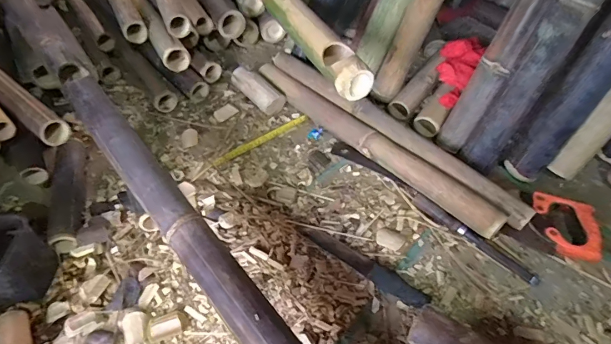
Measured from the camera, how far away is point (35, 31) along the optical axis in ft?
2.842

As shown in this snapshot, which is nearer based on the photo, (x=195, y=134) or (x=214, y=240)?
(x=214, y=240)

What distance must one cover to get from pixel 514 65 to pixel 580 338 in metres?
0.450

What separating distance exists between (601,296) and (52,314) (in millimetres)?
895

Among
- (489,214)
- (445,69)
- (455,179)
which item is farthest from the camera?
(445,69)

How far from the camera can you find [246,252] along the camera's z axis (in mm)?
734

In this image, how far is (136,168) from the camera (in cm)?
66.4

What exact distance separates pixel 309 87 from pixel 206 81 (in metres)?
0.276

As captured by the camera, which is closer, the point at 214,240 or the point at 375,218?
the point at 214,240

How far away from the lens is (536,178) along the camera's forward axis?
2.565ft

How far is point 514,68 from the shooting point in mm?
715

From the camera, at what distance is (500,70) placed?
732 mm

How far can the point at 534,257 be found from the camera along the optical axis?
2.326 ft

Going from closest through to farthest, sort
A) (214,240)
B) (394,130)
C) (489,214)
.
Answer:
(214,240) < (489,214) < (394,130)

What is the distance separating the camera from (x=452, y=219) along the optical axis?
2.413 ft

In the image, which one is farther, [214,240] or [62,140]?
[62,140]

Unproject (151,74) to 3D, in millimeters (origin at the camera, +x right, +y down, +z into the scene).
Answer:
(-378, -239, 993)

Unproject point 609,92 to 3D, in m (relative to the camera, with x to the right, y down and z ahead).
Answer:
(0.531, -0.139, 0.717)

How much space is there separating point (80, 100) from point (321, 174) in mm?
484

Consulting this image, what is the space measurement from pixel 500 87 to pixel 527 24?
110mm

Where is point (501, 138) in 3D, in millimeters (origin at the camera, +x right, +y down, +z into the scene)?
(364, -62, 758)

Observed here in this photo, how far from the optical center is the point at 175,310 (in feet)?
2.205

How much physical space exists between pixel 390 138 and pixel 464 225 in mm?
222
